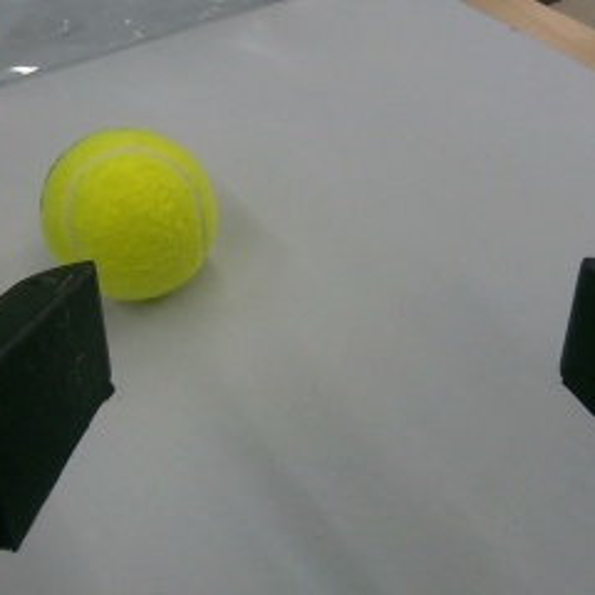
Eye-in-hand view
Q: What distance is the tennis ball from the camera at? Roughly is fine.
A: ~7 inches.
